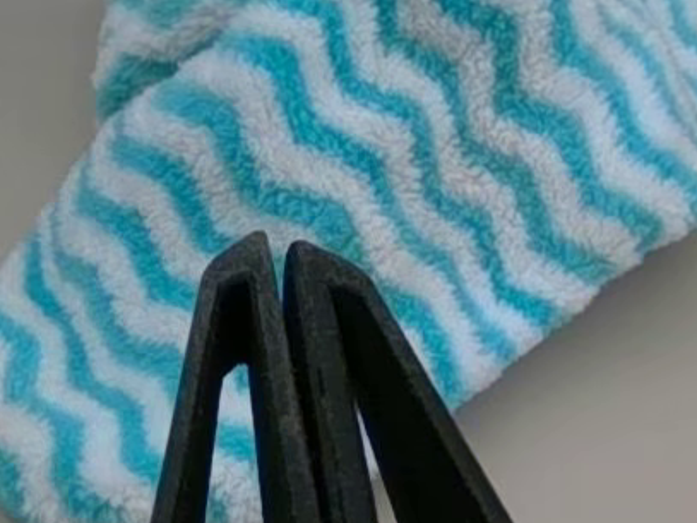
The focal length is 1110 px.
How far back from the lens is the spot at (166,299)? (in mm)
In this image, the depth of the spot at (166,299) is roughly 244 mm.

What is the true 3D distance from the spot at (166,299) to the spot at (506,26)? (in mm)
As the crow flies, the spot at (166,299) to the spot at (506,26) is 98 mm.

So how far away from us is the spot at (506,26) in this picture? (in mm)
From the viewpoint of this photo, the spot at (506,26) is 258 mm away.

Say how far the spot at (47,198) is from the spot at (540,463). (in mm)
The real-world distance between the spot at (47,198) and the spot at (540,463) is approximately 167 mm.

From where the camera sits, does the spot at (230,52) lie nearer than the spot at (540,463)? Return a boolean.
true

